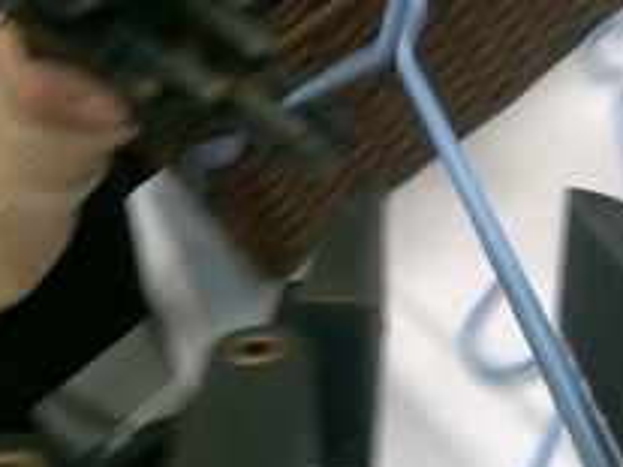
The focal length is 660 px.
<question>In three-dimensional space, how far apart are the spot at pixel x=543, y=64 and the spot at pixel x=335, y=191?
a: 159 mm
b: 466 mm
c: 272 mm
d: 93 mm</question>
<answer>a: 159 mm</answer>
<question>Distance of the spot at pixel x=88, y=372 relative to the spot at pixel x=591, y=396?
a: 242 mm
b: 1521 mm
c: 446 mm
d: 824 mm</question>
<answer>b: 1521 mm</answer>
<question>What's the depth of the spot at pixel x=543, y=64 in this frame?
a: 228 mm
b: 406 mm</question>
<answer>b: 406 mm</answer>
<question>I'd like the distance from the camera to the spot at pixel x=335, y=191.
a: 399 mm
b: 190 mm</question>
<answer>a: 399 mm</answer>
